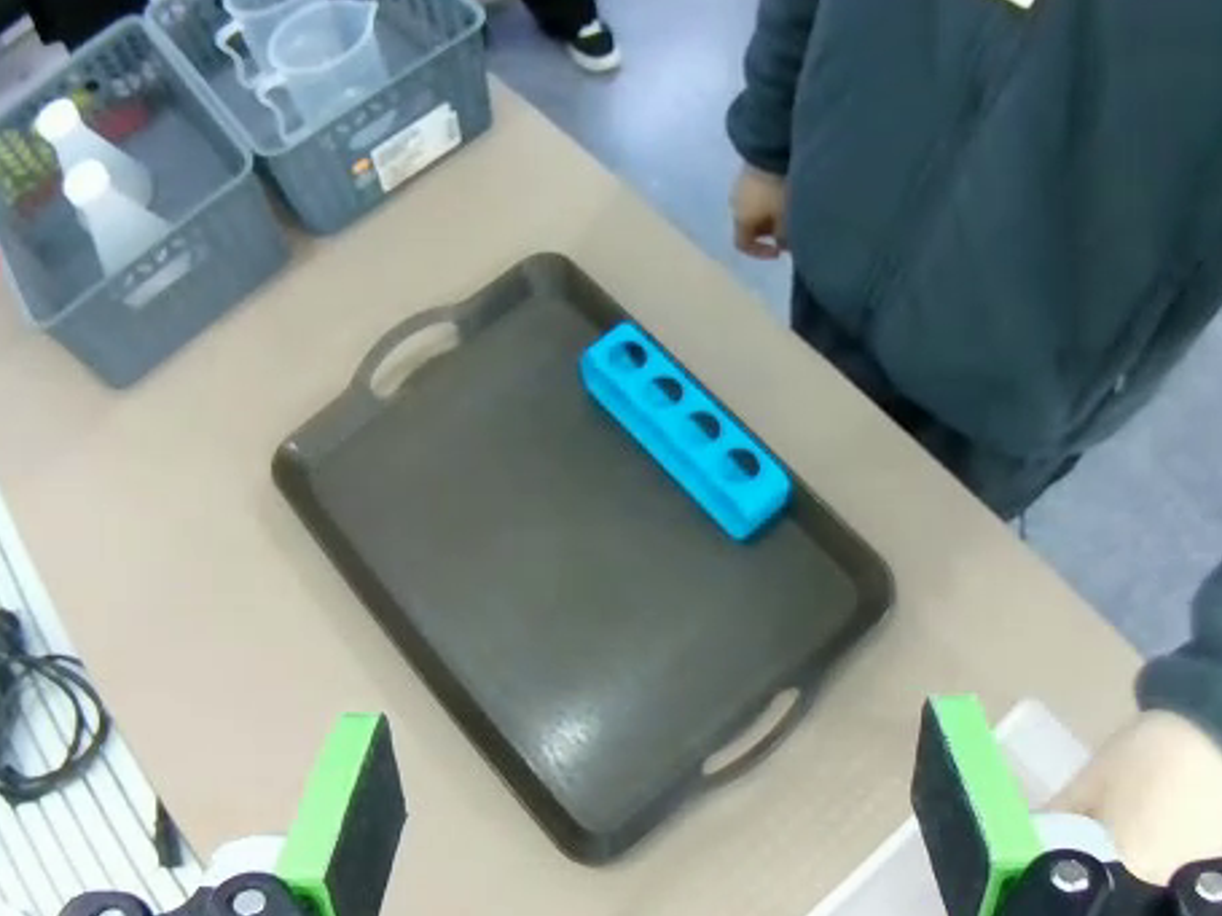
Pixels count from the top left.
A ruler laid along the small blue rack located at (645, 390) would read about 175 mm.
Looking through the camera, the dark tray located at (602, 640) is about 658 mm away.
